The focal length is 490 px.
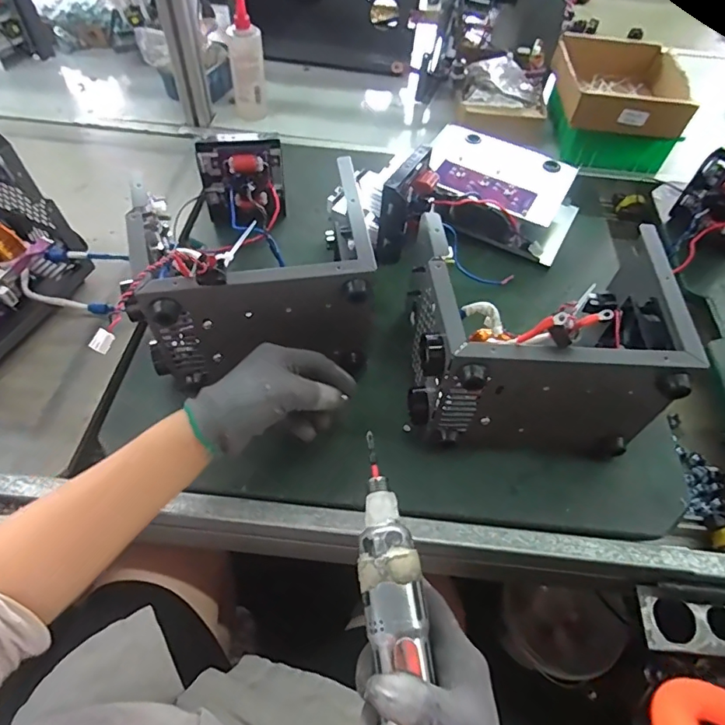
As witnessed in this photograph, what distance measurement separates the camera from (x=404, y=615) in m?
0.312

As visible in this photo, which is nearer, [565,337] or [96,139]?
[565,337]

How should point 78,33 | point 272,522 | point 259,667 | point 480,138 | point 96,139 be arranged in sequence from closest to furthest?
point 272,522 → point 259,667 → point 480,138 → point 96,139 → point 78,33

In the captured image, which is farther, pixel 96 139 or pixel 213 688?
pixel 96 139

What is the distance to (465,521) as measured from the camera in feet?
1.533

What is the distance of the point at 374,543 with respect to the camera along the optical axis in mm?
335

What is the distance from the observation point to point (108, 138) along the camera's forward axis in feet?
2.657

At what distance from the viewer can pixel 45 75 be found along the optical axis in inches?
37.08

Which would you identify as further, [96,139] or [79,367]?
[96,139]

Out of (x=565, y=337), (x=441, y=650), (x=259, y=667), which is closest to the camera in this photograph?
(x=441, y=650)

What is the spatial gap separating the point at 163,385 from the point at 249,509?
0.564 ft

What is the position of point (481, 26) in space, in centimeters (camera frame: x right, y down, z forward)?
(22.6, -63.6, 93.0)

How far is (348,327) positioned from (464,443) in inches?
6.57

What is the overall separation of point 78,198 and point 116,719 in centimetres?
65.8

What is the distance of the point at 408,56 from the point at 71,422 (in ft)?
3.017

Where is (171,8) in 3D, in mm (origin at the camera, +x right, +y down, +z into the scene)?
(-272, -503, 700)

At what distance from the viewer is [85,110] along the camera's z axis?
2.883 ft

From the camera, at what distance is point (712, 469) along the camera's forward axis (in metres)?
0.583

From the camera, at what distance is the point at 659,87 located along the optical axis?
0.809 m

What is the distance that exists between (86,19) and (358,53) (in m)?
0.529

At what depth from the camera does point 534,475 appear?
503 mm

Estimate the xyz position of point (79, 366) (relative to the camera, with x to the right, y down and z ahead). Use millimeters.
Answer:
(-315, 4, 547)

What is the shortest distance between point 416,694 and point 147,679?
0.341 meters
